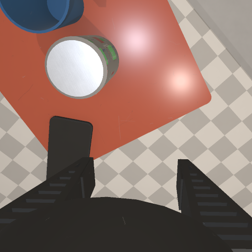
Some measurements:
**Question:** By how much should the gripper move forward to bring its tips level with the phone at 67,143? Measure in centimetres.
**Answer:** 28.3 centimetres

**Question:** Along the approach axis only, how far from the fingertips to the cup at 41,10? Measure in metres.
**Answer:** 0.264 metres

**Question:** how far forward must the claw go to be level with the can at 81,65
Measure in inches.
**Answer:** 7.1 inches

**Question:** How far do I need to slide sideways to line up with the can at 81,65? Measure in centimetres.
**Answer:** 7.9 centimetres to the left

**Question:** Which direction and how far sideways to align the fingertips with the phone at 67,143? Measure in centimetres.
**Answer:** 15.1 centimetres to the left

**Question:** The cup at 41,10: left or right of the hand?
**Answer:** left

